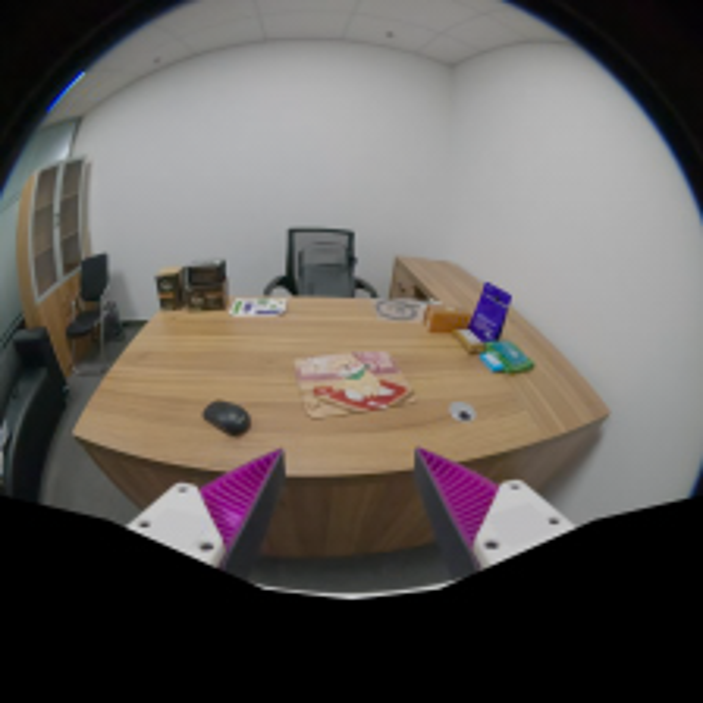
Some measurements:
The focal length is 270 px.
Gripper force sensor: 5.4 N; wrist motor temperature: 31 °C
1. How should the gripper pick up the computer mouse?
Grip its sides gently from above.
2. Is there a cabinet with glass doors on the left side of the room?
Yes, there is.
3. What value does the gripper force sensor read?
5.4 N
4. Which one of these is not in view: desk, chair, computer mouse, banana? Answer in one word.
Banana
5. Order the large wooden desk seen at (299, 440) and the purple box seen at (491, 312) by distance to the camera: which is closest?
The large wooden desk.
